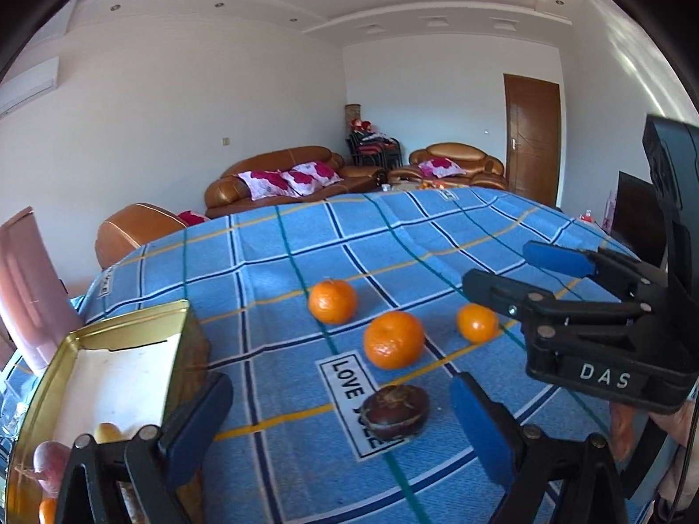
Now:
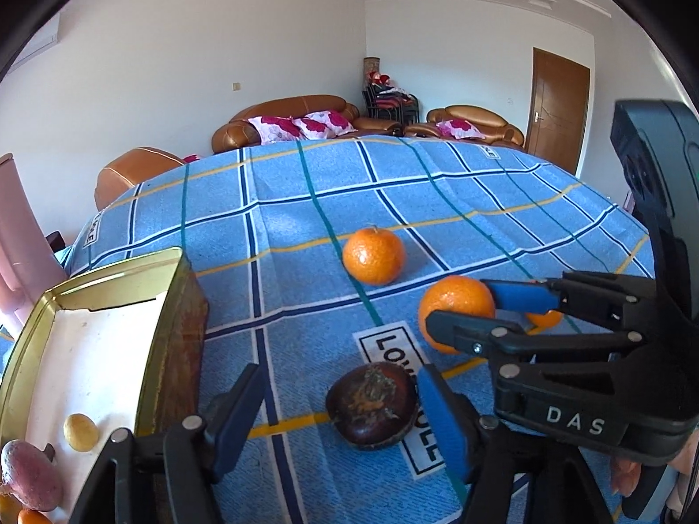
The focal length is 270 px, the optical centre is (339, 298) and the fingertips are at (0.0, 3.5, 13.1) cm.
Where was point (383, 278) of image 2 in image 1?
[339, 319]
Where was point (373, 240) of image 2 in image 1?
[328, 289]
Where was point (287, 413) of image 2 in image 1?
[265, 416]
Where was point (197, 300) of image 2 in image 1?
[201, 341]
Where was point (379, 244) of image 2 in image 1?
[333, 292]
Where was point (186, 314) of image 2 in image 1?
[194, 352]
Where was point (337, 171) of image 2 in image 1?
[309, 232]
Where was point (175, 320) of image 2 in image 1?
[186, 357]
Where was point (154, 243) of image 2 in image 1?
[162, 297]
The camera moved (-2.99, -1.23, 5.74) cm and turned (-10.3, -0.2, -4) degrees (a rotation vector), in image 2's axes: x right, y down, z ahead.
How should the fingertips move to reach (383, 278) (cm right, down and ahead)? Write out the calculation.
Match in image 1: (339, 319)
Lens distortion: small
Corrected for the turn = (339, 319) rotated by (10.3, 0.2, 4) degrees = (340, 270)
Disparity in x = 340 - 383 = -43 px
Pixels from centre = 340 - 339 = 1 px
Depth = (focal length * move right - pixels from centre * move ahead) / disparity = (270 * (-2.99) - 1 * 5.74) / (-43) = (-807.3 - 5.74) / (-43) = -813.04 / (-43) = 18.9 cm
Right of the camera = (x - centre x) * depth / focal length = (383 - 339) * 18.9 / 270 = 3.1 cm
Down from the camera = (y - centre y) * depth / focal length = (278 - 298) * 18.9 / 270 = -1.4 cm
Offset = (right, down, depth) - fingertips = (3.1, -1.4, 18.9) - (0.0, 3.5, 13.1) = (3.1, -4.9, 5.8) cm
Between the fingers? no
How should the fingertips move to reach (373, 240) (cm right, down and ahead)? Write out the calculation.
Match in image 1: (328, 289)
Lens distortion: small
Corrected for the turn = (328, 289) rotated by (10.3, 0.2, 4) degrees = (331, 239)
Disparity in x = 331 - 373 = -42 px
Pixels from centre = 331 - 339 = -8 px
Depth = (focal length * move right - pixels from centre * move ahead) / disparity = (270 * (-2.99) - (-8) * 5.74) / (-42) = (-807.3 - (-45.92)) / (-42) = -761.38 / (-42) = 18.1 cm
Right of the camera = (x - centre x) * depth / focal length = (373 - 339) * 18.1 / 270 = 2.3 cm
Down from the camera = (y - centre y) * depth / focal length = (240 - 298) * 18.1 / 270 = -3.9 cm
Offset = (right, down, depth) - fingertips = (2.3, -3.9, 18.1) - (0.0, 3.5, 13.1) = (2.3, -7.4, 5.0) cm
Between the fingers? no
